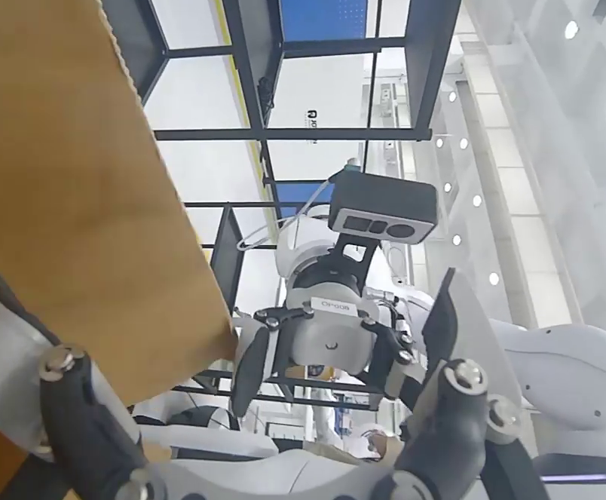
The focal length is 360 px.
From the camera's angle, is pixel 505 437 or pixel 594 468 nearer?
pixel 505 437

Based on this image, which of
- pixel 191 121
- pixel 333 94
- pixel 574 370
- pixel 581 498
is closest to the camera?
pixel 581 498

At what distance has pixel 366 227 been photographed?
24.6cm

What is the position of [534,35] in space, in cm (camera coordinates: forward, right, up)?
(448.7, 281.2, 260.1)

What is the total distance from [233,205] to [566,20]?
15.692 feet

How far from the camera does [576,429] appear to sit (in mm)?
389

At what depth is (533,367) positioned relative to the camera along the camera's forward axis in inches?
16.96

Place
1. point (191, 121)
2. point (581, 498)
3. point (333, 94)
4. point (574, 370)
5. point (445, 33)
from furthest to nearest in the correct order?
point (333, 94) > point (191, 121) > point (445, 33) > point (574, 370) > point (581, 498)

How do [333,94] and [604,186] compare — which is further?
[604,186]

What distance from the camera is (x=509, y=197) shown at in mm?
4379

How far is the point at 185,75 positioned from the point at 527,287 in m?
3.985

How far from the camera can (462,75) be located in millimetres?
4909

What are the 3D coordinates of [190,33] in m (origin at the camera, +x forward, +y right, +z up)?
(2.178, -0.696, 1.345)

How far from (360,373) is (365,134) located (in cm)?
60.2

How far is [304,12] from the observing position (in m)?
2.605

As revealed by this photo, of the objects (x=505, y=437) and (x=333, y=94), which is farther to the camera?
(x=333, y=94)

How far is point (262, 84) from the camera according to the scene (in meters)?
0.747

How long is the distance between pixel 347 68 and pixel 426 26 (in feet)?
8.242

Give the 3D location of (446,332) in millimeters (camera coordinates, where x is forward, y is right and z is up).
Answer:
(109, 42, -24)

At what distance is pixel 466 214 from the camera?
4921 millimetres

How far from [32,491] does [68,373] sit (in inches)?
1.20

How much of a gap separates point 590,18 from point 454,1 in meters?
4.908

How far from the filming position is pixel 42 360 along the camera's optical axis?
0.072 m
